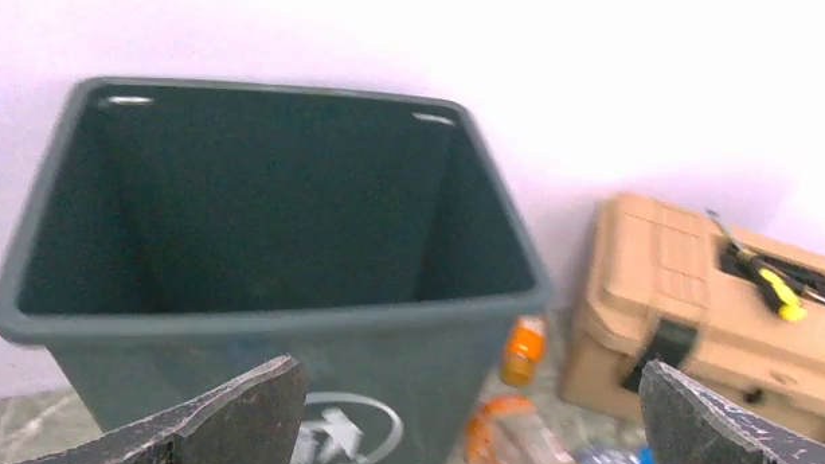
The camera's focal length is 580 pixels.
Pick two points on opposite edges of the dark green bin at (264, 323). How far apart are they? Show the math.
Actual size ≈ 33.5 cm
Edges: (45, 151), (490, 370)
Size in the image = √((490 - 45)² + (370 - 151)²) = 496 px
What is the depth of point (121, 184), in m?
0.485
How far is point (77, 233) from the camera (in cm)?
38.5
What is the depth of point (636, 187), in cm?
77.8
